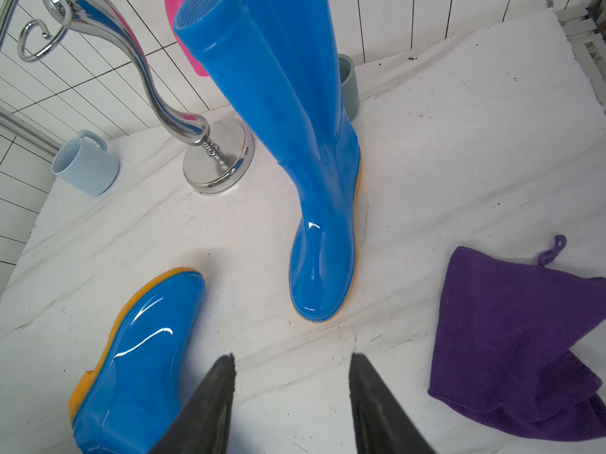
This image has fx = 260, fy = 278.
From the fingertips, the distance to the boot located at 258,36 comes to 18.0 centimeters.
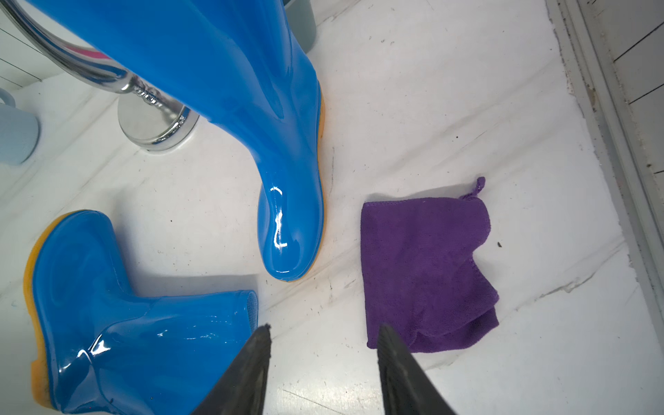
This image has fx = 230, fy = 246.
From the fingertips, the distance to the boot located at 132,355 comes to 33.6 centimeters.
